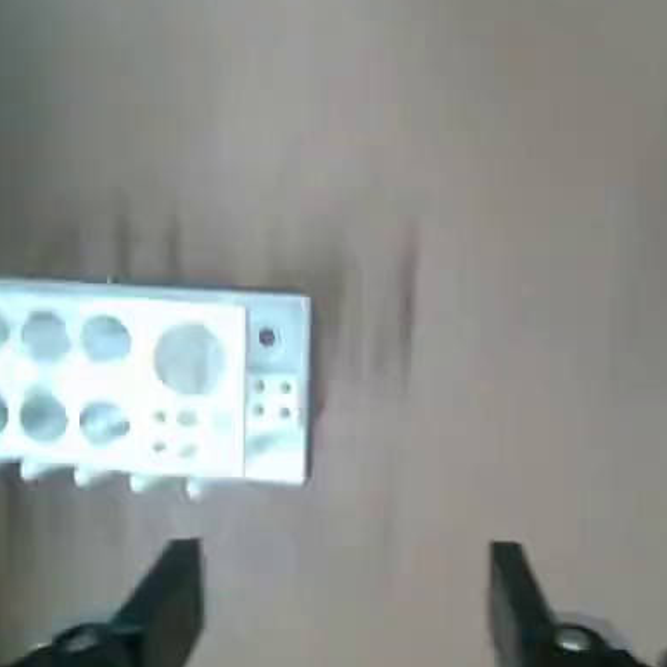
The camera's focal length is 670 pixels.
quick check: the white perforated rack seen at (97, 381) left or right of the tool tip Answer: Left.
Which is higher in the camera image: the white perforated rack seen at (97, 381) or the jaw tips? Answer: The white perforated rack seen at (97, 381).
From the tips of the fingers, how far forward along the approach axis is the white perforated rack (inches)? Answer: 4.8in.
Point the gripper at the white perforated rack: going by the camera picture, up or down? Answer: Up.
